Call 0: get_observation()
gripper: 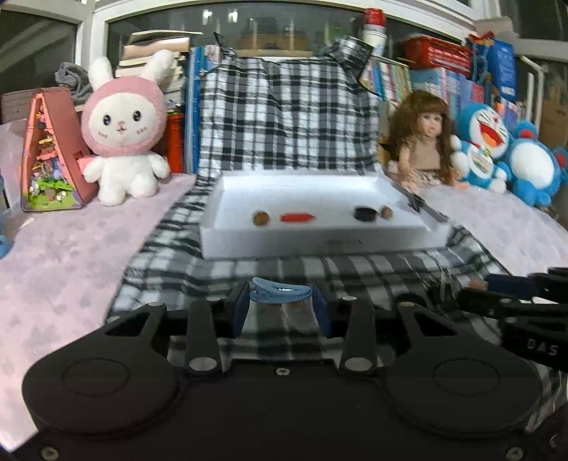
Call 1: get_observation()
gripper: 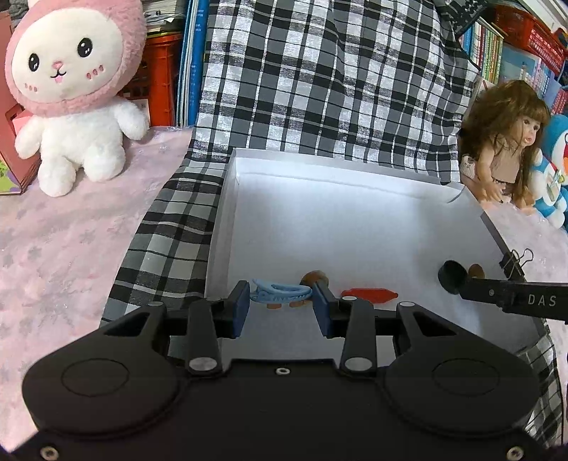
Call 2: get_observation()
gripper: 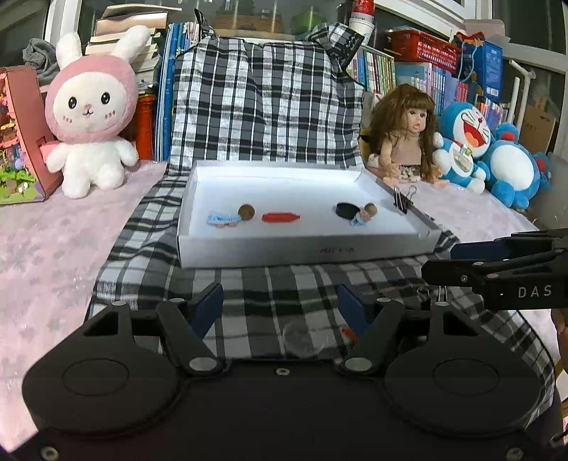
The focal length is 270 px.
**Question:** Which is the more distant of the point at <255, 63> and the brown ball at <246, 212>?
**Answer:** The point at <255, 63>

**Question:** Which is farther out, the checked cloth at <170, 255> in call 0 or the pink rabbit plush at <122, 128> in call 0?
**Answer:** The pink rabbit plush

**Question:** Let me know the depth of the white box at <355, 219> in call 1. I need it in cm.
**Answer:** 24.7 cm

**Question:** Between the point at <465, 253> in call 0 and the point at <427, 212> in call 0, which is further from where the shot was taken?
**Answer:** The point at <427, 212> in call 0

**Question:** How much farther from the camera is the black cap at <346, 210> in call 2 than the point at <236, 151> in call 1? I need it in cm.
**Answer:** 9.5 cm

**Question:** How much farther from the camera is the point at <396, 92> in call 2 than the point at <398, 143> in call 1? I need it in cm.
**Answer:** 14.4 cm

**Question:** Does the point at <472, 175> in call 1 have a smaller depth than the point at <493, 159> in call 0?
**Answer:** Yep

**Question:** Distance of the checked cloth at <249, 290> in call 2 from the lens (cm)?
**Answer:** 21.5 cm

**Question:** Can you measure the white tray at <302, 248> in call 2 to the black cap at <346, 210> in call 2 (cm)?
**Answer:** 12.9 cm

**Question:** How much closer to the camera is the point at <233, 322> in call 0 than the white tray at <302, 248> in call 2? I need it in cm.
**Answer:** 15.2 cm

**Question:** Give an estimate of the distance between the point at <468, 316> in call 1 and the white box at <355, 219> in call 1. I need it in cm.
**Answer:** 14.6 cm

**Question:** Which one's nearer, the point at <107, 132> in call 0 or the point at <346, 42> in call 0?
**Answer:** The point at <107, 132> in call 0

